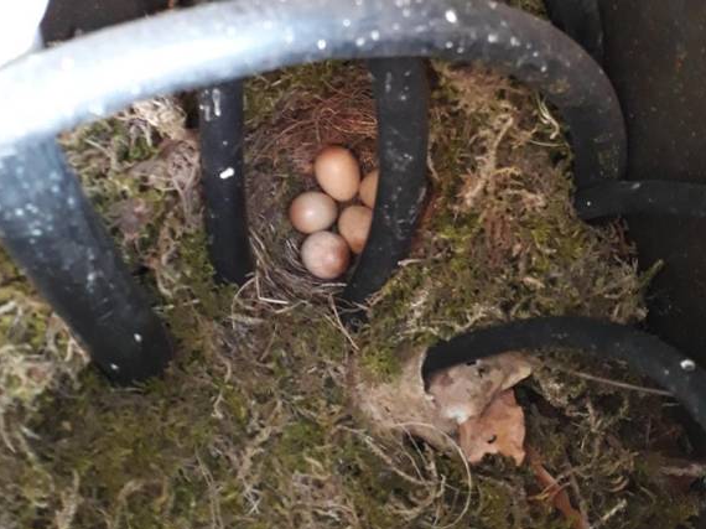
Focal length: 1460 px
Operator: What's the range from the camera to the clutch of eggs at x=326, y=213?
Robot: 51.3 centimeters
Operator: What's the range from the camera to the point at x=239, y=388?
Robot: 48.5 centimeters
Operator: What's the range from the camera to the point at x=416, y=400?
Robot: 48.9 centimeters
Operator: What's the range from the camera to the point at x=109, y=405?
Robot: 47.8 centimeters
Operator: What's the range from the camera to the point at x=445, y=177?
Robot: 48.4 centimeters
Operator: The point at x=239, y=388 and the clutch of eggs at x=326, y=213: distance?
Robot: 7.2 centimeters
